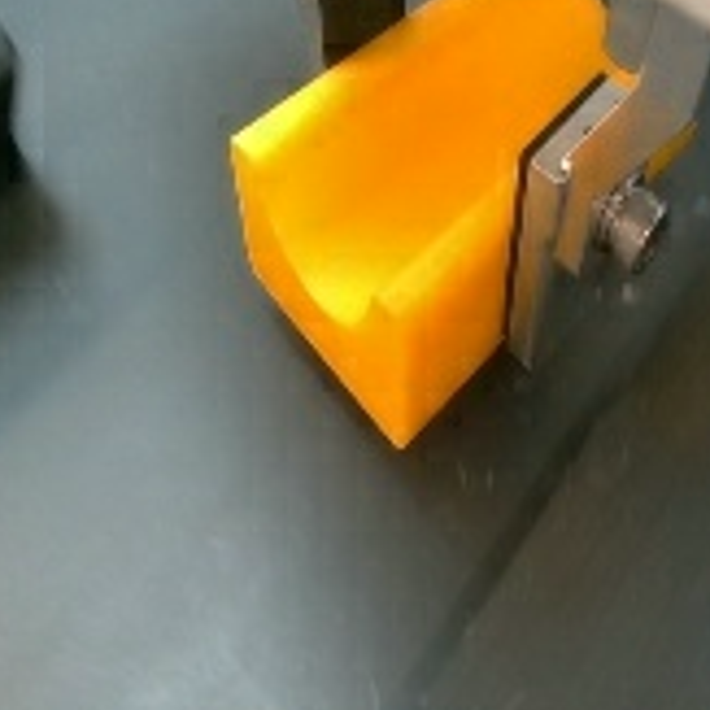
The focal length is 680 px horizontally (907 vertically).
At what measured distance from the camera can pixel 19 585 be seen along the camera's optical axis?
130 millimetres

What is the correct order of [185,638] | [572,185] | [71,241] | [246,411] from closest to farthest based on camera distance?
[572,185], [185,638], [246,411], [71,241]

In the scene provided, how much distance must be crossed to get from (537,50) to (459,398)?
60 millimetres

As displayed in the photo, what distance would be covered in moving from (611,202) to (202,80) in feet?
0.41

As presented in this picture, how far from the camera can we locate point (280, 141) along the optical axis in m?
0.13

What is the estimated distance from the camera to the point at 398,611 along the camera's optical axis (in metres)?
0.13

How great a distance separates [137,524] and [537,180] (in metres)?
0.09

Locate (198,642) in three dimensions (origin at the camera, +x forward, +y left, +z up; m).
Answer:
(0.124, 0.028, -0.039)

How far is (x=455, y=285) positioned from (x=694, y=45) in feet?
0.15

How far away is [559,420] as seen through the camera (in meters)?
0.14

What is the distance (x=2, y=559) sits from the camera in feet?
0.43

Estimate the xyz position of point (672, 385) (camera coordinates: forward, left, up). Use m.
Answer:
(0.122, -0.059, -0.004)

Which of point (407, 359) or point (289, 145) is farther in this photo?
point (289, 145)

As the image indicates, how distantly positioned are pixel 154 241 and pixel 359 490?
0.07 metres

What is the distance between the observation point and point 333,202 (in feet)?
0.43

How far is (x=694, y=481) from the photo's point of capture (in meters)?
0.10

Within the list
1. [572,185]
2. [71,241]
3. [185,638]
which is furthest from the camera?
[71,241]

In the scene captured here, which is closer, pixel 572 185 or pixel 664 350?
pixel 572 185

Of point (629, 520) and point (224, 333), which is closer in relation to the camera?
point (629, 520)

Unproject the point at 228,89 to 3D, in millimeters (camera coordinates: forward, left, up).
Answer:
(190, 34, 55)

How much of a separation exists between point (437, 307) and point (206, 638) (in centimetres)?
6.1

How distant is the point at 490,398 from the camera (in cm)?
14.5

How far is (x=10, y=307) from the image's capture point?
0.16 m
